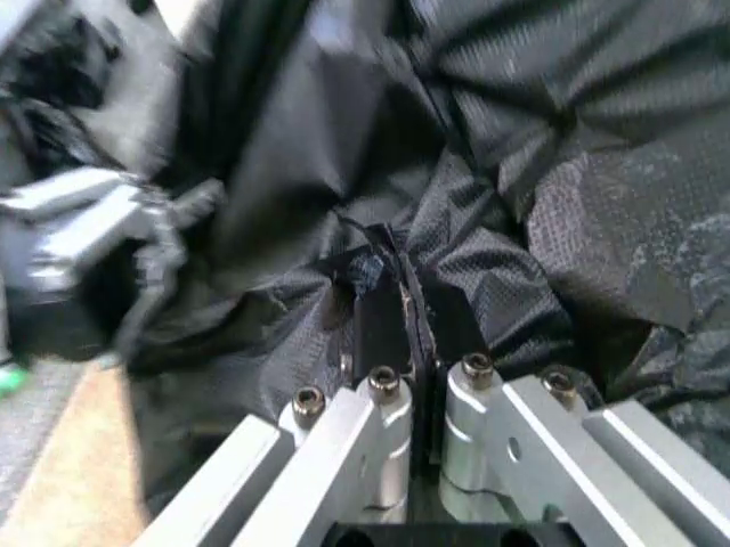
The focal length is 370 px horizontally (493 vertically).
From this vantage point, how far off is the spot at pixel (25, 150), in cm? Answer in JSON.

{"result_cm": 62.1}

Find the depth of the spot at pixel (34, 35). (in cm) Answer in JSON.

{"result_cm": 71.8}

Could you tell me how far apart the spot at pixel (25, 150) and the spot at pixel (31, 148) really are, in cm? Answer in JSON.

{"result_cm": 0.8}

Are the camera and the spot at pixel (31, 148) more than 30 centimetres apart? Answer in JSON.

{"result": true}

